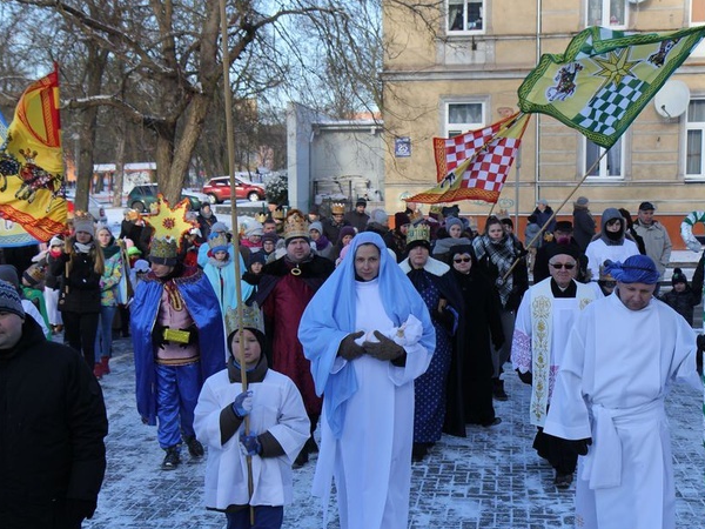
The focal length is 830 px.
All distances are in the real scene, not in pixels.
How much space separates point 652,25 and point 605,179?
410 cm

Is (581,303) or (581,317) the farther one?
(581,303)

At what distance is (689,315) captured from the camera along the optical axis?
904cm

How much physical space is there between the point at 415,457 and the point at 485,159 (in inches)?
158

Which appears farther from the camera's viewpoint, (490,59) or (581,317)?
(490,59)

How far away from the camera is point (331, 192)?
28.7 m

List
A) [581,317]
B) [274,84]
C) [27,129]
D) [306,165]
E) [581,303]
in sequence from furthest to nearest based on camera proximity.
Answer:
[306,165] > [274,84] > [27,129] > [581,303] > [581,317]

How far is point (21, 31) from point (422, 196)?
10912mm

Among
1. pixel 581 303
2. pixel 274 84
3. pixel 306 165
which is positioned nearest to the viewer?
pixel 581 303

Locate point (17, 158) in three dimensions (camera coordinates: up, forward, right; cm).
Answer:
(102, 801, -321)

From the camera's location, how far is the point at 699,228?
2118 cm

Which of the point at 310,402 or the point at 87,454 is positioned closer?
the point at 87,454

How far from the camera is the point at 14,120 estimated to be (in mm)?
7992

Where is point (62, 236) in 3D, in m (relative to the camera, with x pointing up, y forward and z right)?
(0.32, 9.69, -3.36)

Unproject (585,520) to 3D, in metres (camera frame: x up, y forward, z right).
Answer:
(-1.45, 4.67, 1.32)

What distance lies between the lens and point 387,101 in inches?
844

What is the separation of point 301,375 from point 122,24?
12072 millimetres

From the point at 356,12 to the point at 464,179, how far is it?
24.6 feet

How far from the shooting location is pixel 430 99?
73.5 feet

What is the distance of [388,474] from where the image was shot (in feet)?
15.4

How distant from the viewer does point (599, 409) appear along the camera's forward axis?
442cm

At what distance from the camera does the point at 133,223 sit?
48.4ft

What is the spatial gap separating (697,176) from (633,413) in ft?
62.5
